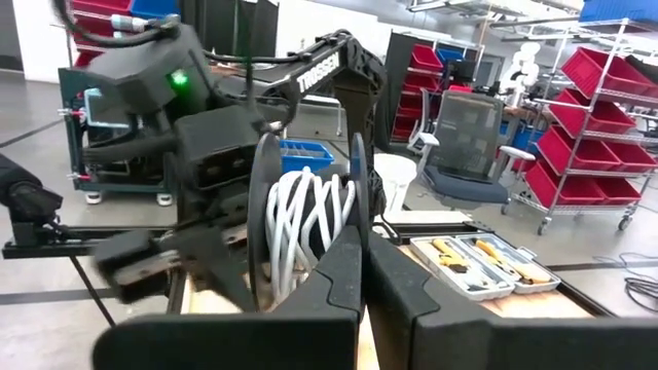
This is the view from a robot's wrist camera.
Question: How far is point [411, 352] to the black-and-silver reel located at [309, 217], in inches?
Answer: Somewhere around 2.6 inches.

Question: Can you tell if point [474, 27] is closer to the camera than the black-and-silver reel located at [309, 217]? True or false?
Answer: false

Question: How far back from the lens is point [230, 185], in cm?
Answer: I'd say 23.2 centimetres.

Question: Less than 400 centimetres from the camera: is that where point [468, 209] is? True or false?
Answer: true

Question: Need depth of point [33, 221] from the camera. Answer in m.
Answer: Maybe 0.536 metres.

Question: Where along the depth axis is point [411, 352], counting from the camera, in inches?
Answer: About 2.4 inches from the camera.

